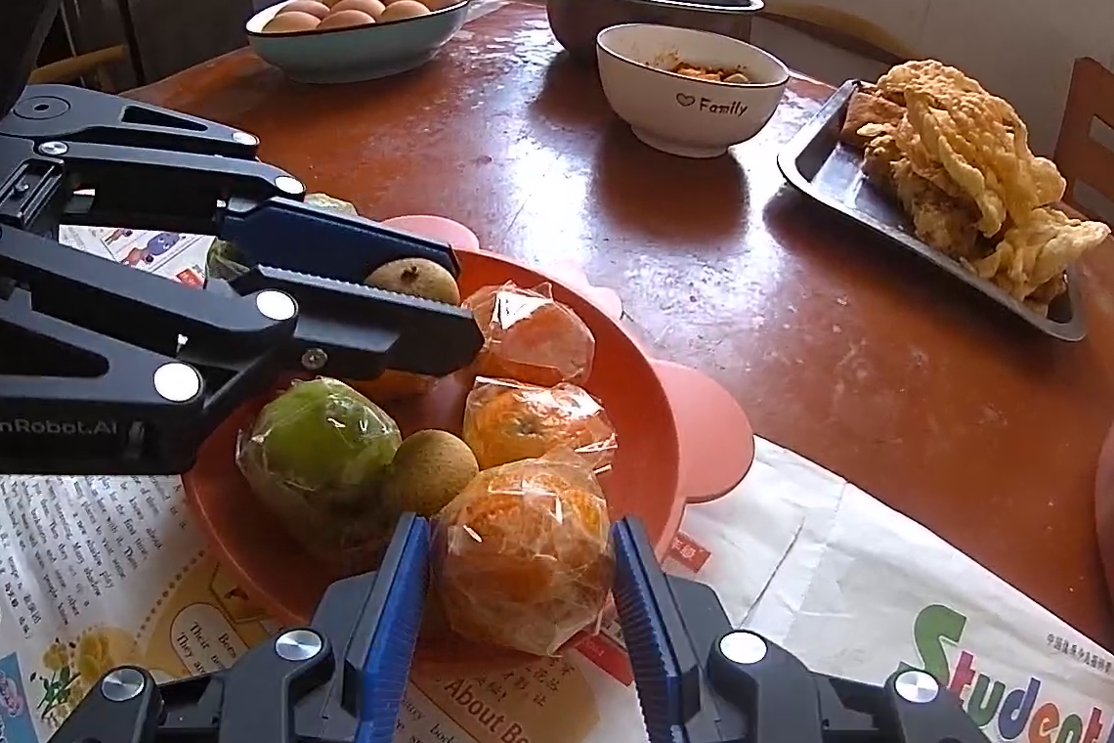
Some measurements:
Q1. Using the white bowl at x=376, y=51 as the baseline, is the plastic-wrapped orange at x=523, y=571 farther from the camera or closer to it? Answer in JSON.
A1. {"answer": "closer"}

Q2. Keeping the white bowl at x=376, y=51 where it is, which way must the orange plate at x=642, y=483 be moved to reach it, right or left? Answer in JSON.
A2. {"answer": "left"}

Q3. quick depth q: does the white bowl at x=376, y=51 need to go farther from the cam or closer to the cam to get to the orange plate at x=642, y=483? Answer in JSON.
A3. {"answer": "closer"}

Q4. Would a finger opening of 20 mm be wide enough for the plastic-wrapped orange at x=523, y=571? Answer in JSON.
A4. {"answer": false}

